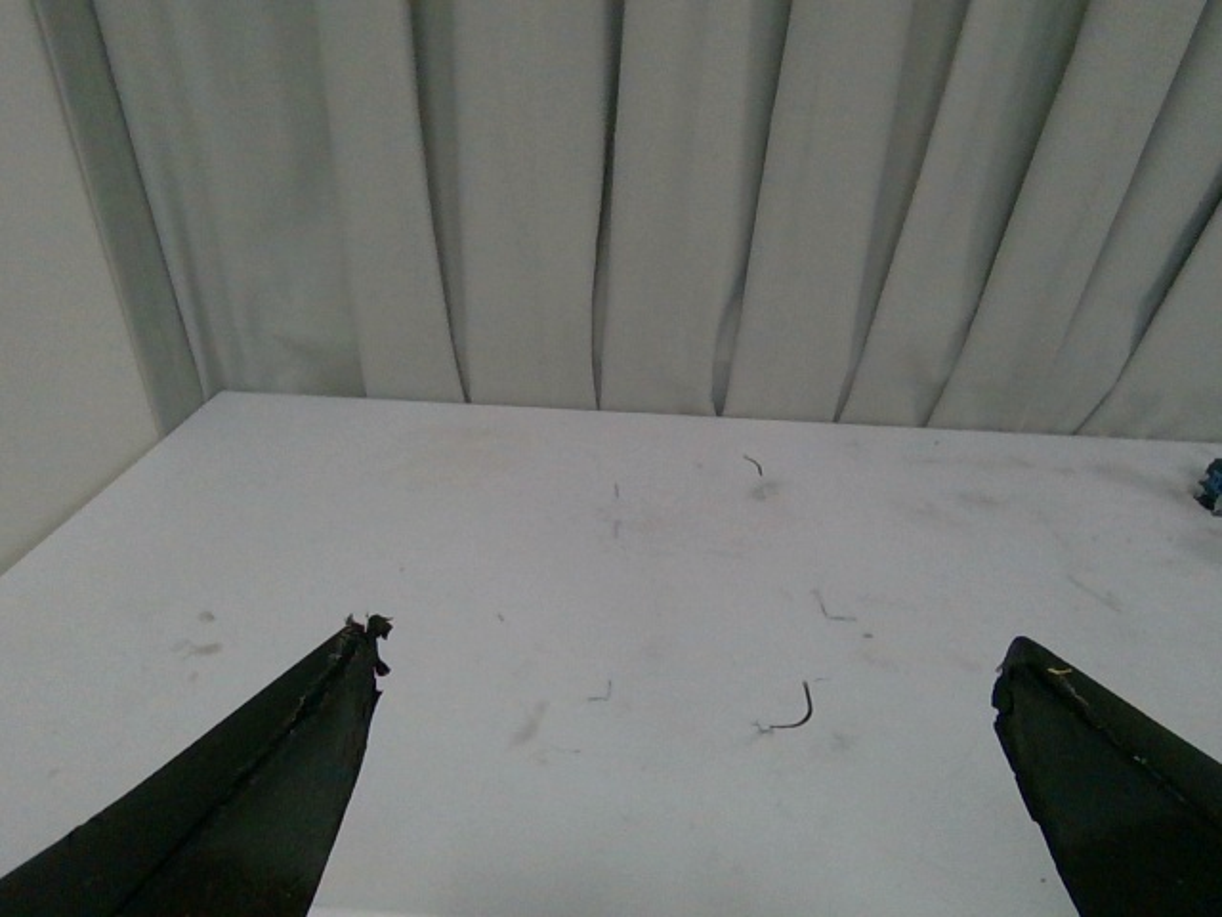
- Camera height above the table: 13.0 inches.
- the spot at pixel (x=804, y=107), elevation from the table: 10.8 inches.
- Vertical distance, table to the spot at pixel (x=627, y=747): 0.0 inches.
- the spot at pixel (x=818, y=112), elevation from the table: 10.7 inches.
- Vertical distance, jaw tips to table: 10.2 inches.
